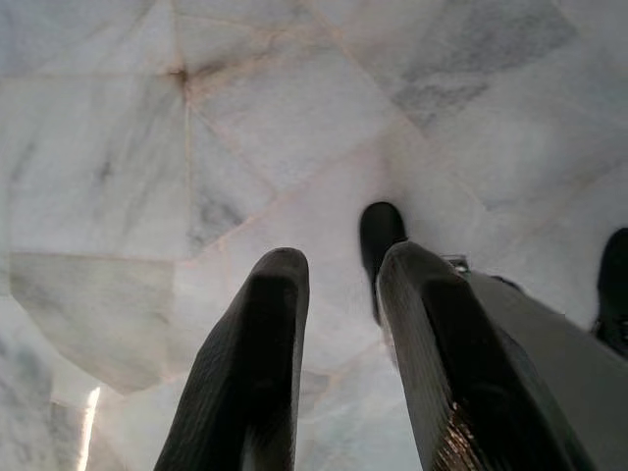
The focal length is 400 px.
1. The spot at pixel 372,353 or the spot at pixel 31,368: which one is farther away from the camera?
spot at pixel 31,368
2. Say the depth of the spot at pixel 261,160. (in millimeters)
666
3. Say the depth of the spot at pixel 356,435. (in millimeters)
689
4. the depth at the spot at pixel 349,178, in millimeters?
645
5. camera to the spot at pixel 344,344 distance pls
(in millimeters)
674
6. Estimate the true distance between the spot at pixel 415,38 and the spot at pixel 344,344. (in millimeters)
502
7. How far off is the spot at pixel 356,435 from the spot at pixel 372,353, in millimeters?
151
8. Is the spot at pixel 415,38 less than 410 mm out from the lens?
no
